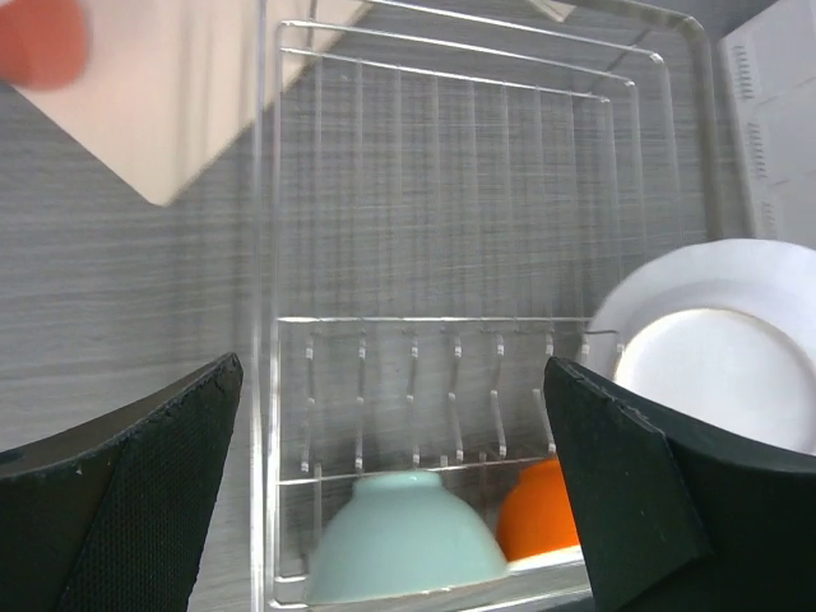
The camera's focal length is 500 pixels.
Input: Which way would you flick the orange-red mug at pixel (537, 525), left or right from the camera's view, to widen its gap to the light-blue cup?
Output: right
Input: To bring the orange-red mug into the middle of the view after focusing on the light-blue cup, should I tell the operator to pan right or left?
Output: right
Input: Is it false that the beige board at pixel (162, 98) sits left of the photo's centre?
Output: no
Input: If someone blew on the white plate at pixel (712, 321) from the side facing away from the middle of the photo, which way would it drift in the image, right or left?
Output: left
